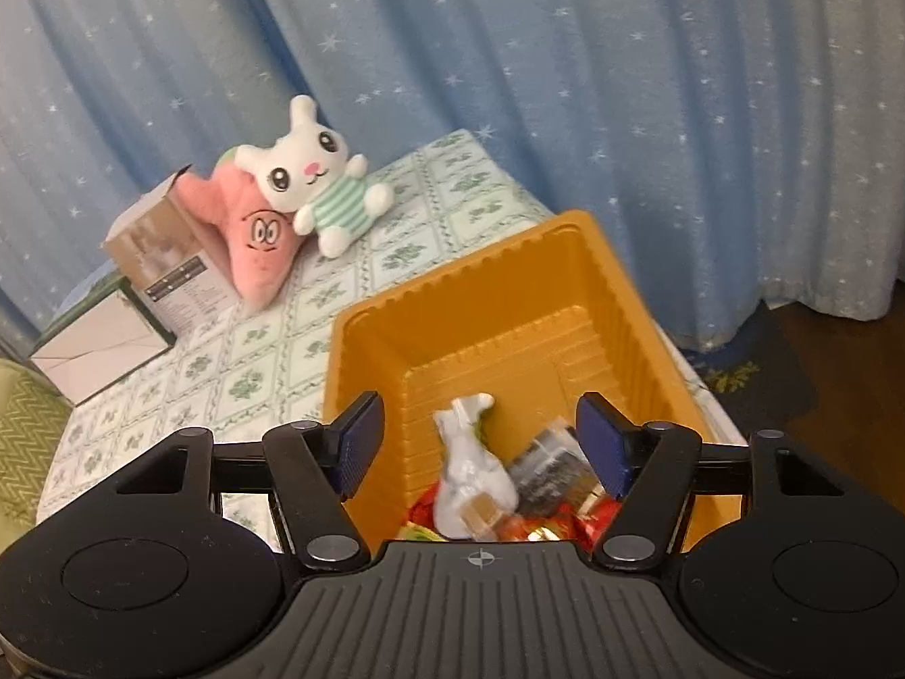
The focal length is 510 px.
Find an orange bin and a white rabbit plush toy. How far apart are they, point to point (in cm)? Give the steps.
Orange bin: pixel (539, 319), depth ≈ 40.3 cm
White rabbit plush toy: pixel (306, 172), depth ≈ 57.3 cm
Difference in the image plane ≈ 30.1 cm
Depth difference = 57.3 − 40.3 = 17.0 cm
Distance = √(difference in the image plane² + depth difference²) = √(30.1² + 17.0²) = 34.6 cm
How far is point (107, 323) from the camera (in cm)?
60.1
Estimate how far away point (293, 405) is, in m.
0.449
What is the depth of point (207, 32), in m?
0.625
